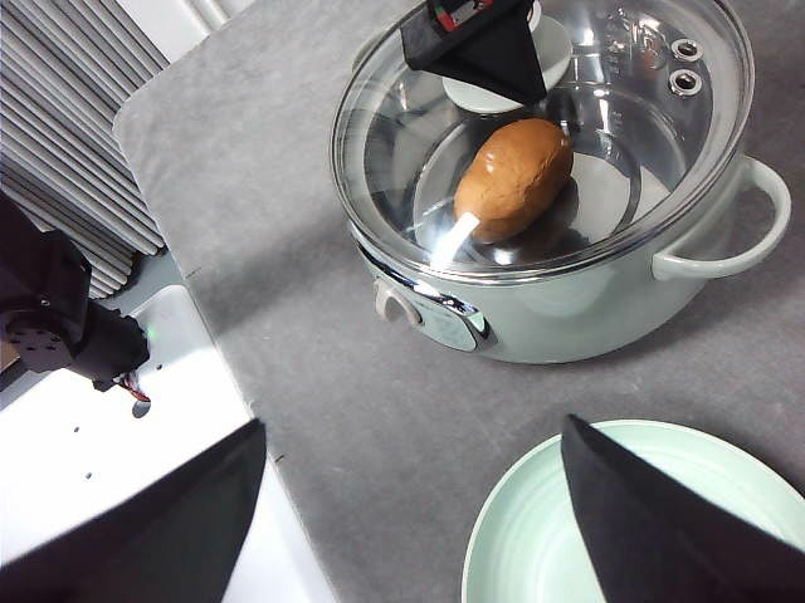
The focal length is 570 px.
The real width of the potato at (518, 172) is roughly three inches.
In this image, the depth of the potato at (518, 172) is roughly fourteen inches.
